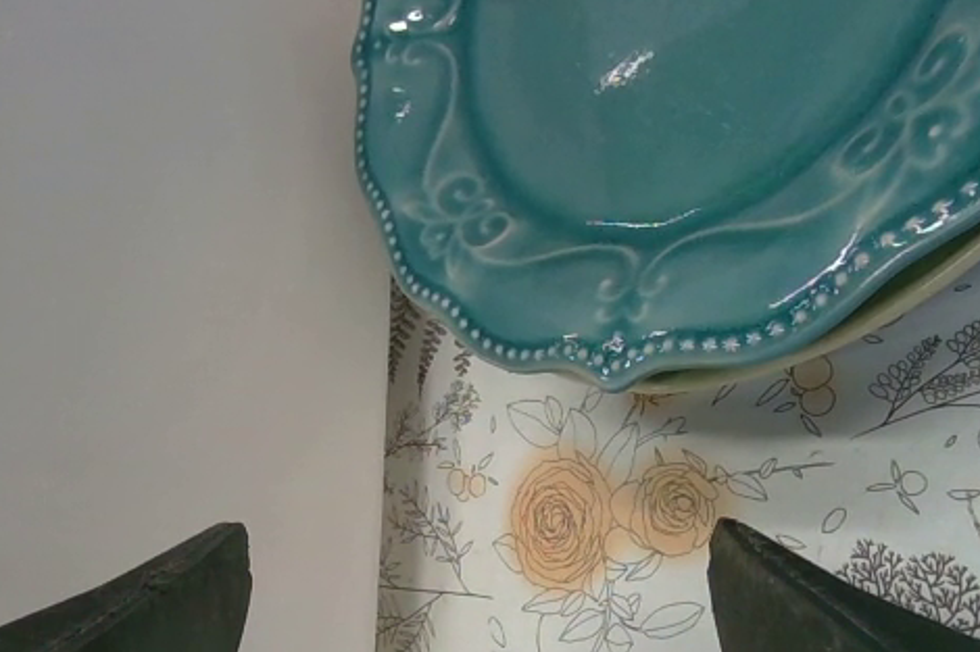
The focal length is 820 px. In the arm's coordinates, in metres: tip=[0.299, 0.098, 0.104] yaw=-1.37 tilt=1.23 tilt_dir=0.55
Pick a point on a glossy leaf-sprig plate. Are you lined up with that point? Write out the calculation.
Glossy leaf-sprig plate: at (649, 151)
Spot straight below the gripper: (728, 563)
Error right in the image ~ 0.015 m, ignoring height (the point only appears left of the landing spot because of the viewpoint)
Error up in the image ~ 0.090 m
Image right, in the arm's axes = (cos(yaw), sin(yaw)) = (cos(-1.37), sin(-1.37)) = (0.199, -0.980)
Image up, in the arm's axes = (-sin(yaw), cos(yaw)) = (0.980, 0.199)
Move = error right * image right + error up * image up = 0.015 * (0.199, -0.980) + 0.090 * (0.980, 0.199) = (0.091, 0.003) m
Goal = tip + move = (0.299, 0.098) + (0.091, 0.003) = (0.390, 0.101) m
Distance to move = sqrt(0.091**2 + 0.003**2) = 0.091 m
Lined up (within 0.02 m)? 0.091 >= 0.02, so no
